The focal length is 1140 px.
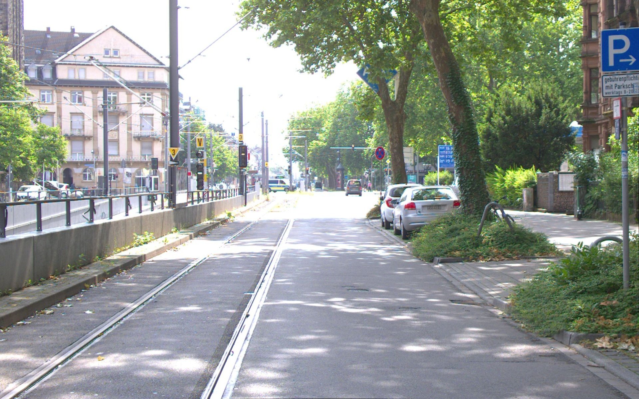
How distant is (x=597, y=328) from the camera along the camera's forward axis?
35.2 ft

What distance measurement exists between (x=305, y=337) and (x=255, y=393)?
9.94 feet

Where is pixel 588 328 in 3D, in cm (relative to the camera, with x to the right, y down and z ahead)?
(256, 125, 1078)

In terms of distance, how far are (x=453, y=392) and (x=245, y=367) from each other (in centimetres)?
186

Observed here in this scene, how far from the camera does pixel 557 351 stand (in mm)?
10516

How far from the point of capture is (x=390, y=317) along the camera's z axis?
43.5ft

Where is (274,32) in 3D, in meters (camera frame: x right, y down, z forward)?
(-2.00, -7.46, 52.56)

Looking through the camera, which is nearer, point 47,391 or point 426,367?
point 47,391

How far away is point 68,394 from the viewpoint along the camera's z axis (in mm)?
8259

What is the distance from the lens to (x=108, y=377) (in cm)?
885

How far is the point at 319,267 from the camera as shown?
20.6 m

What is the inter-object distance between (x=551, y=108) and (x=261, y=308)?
47.5 metres

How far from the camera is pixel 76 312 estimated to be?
13405mm

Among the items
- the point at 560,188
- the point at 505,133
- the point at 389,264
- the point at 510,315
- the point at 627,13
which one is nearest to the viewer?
the point at 510,315

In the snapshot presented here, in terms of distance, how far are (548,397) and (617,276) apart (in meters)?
3.49

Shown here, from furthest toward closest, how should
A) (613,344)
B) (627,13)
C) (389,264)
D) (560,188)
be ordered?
(627,13) → (560,188) → (389,264) → (613,344)

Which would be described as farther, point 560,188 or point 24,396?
point 560,188

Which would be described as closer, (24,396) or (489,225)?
(24,396)

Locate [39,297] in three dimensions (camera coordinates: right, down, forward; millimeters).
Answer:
(-3426, 1242, 14037)

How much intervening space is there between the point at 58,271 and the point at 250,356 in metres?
6.92

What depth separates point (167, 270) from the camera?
788 inches

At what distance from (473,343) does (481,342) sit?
8 centimetres

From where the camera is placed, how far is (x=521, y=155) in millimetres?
58414
